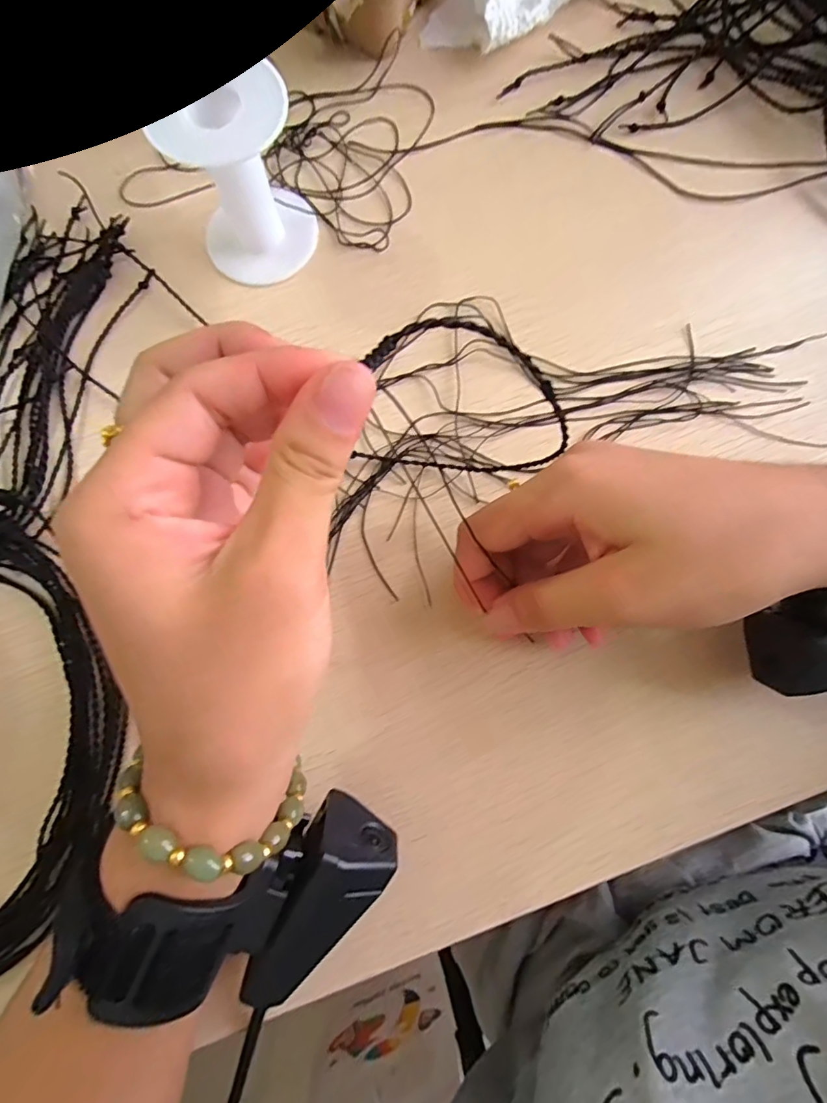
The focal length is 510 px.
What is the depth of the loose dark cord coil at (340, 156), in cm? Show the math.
Endpoints: (389, 41), (388, 247)
Physical size ≈ 11.1 cm
Size in the image = √((389 - 388)² + (247 - 41)²) = 206 px
Depth = focal length · physical size / size in the image = 510 · 11.1 / 206 = 27.5 cm
